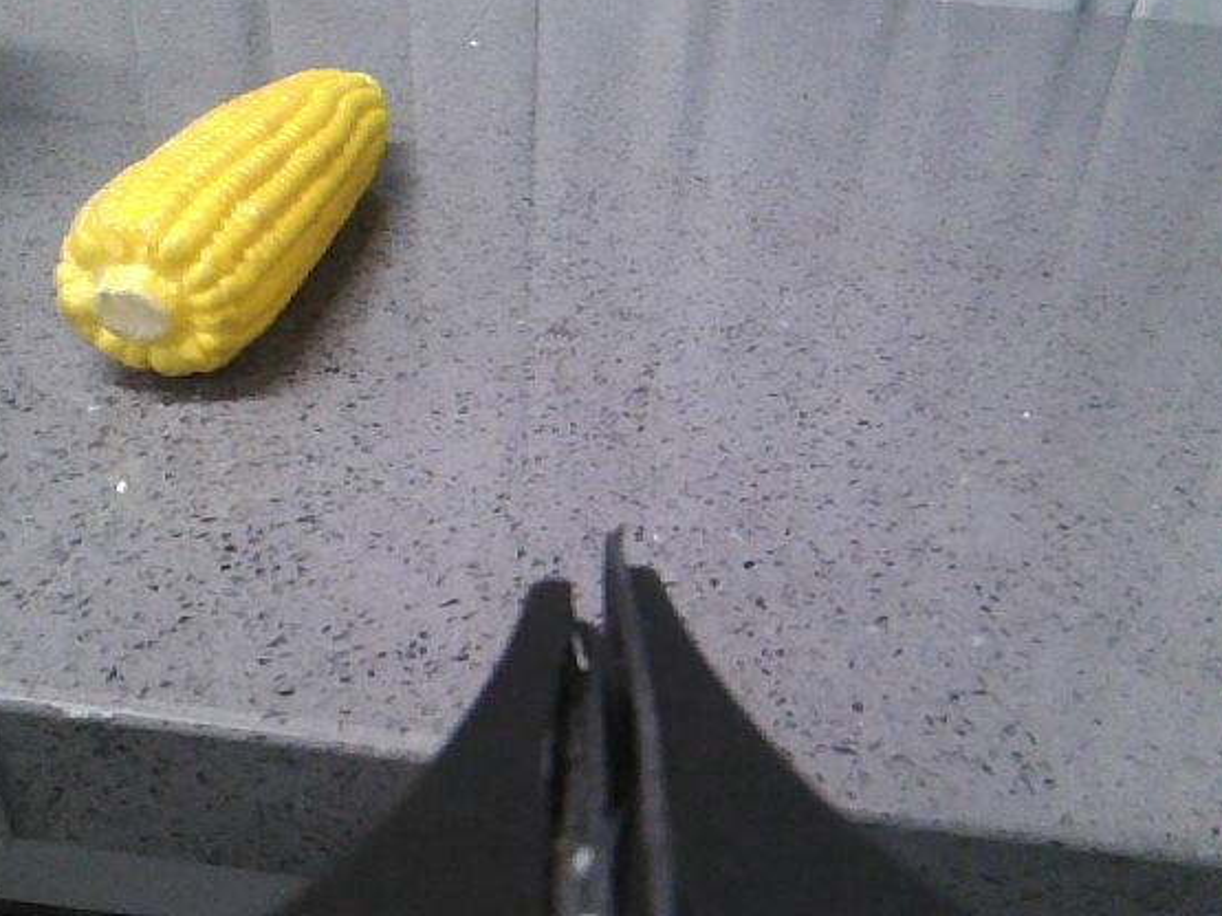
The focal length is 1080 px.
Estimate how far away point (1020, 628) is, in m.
0.217
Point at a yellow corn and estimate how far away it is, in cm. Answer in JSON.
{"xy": [183, 256], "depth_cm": 25.4}
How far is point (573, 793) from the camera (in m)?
0.082
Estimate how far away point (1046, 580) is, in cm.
23.0
